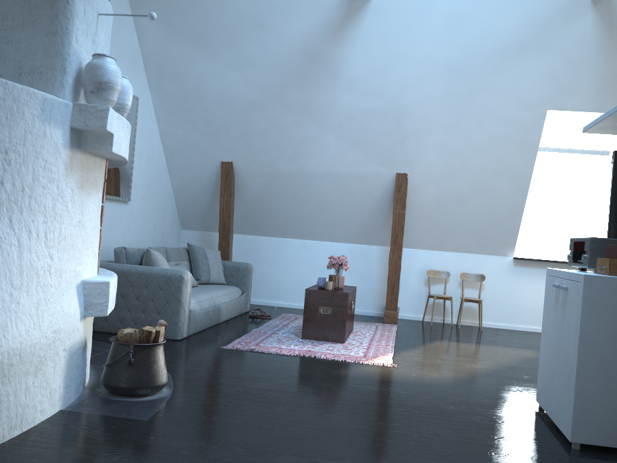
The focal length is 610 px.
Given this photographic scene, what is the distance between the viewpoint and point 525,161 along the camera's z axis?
23.1ft

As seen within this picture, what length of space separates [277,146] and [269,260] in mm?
1738

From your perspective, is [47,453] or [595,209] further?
[595,209]

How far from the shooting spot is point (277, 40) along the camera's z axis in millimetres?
6642

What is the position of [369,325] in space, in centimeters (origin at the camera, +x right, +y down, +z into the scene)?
(73, 112, 727)

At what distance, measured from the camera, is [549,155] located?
13.6 m

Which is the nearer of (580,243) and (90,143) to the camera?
(90,143)

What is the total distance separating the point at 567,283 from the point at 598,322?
0.38m

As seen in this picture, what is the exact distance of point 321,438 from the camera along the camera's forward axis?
303cm

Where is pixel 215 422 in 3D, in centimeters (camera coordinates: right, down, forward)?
(-48, 99, 317)

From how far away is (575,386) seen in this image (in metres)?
3.15

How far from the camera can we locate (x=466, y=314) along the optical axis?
803 cm

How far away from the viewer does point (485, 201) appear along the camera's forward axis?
7484 mm

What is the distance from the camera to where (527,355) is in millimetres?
6001

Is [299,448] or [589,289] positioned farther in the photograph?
[589,289]

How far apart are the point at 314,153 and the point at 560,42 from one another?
298 centimetres

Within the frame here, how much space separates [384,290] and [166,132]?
11.5 feet

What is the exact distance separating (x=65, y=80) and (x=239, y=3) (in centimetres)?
366

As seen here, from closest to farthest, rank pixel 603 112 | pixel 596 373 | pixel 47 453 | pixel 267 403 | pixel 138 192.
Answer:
pixel 47 453 → pixel 596 373 → pixel 267 403 → pixel 603 112 → pixel 138 192

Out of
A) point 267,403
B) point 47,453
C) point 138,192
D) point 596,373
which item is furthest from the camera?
point 138,192

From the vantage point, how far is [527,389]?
177 inches

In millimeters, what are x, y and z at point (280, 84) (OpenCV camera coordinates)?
(-319, -1674, 6971)

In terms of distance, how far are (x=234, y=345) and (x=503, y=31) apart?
13.4 feet
